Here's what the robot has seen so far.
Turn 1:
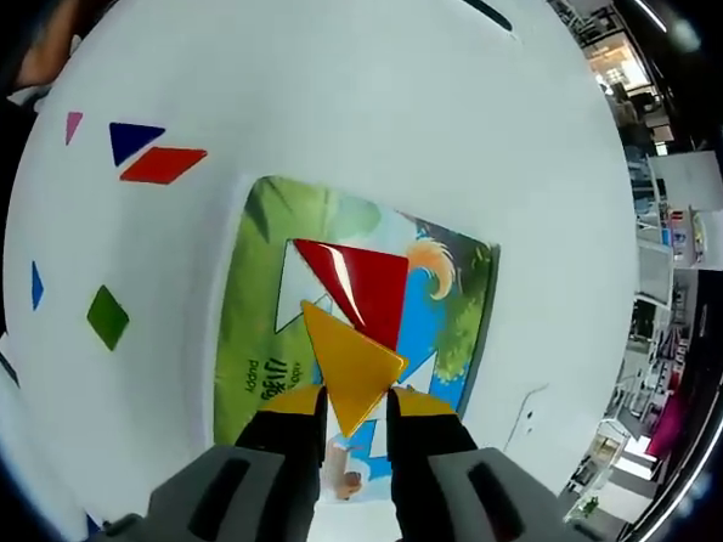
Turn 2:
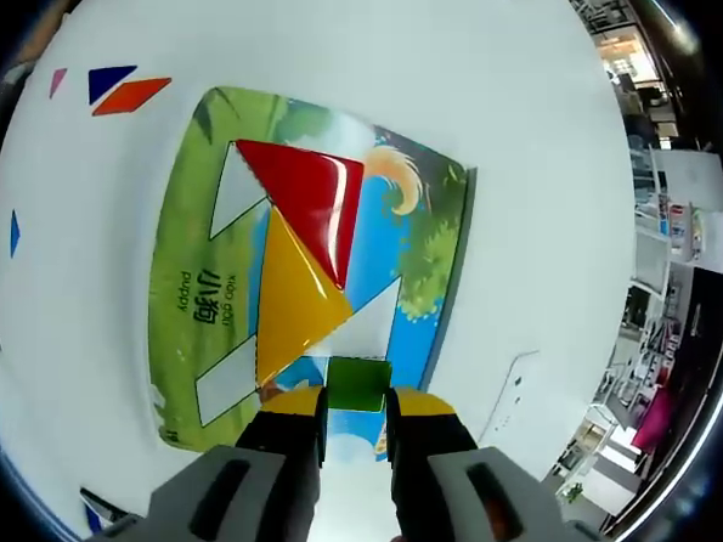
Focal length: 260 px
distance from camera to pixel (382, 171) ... 11.8 centimetres.
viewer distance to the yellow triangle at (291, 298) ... 11.1 centimetres.
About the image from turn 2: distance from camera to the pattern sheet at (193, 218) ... 9.2 centimetres.
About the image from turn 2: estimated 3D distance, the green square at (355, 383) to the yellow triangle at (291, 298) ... 5.2 centimetres.
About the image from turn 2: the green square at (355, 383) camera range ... 11.7 centimetres.
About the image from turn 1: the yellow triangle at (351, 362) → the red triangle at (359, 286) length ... 3.8 centimetres.
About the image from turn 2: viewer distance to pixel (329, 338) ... 11.9 centimetres.
